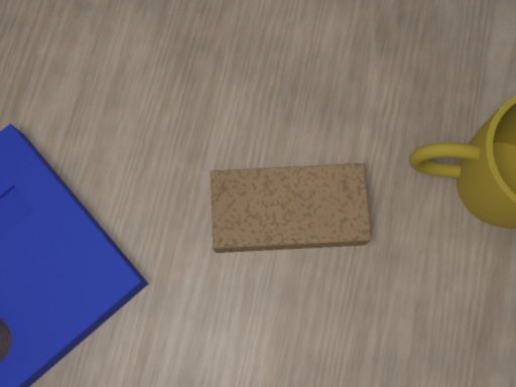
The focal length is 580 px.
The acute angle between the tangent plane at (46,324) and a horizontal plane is 0°.
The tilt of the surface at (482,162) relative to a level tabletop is 90°.
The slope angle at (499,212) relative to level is 87°.
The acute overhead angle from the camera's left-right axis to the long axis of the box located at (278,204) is 3°.
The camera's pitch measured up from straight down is 13°.
